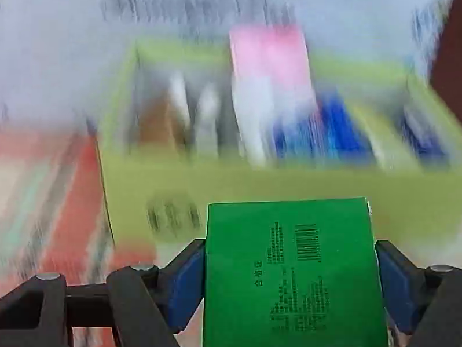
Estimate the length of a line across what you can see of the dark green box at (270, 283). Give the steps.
Real span ≈ 5.4 cm
Endpoints: (205, 286), (380, 279)
Apparent span = √((380 − 205)² + (286 − 279)²) = 175 px
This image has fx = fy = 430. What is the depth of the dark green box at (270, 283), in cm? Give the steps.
Distance from the camera = focal length × real span ÷ apparent span = 430 × 5.4 ÷ 175 = 13.3 cm
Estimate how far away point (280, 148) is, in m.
0.31
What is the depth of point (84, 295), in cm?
8.6
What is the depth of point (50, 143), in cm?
36.7
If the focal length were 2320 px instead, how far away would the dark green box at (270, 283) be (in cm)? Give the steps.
Distance from the camera = focal length × real span ÷ apparent span = 2320 × 5.4 ÷ 175 = 71.6 cm
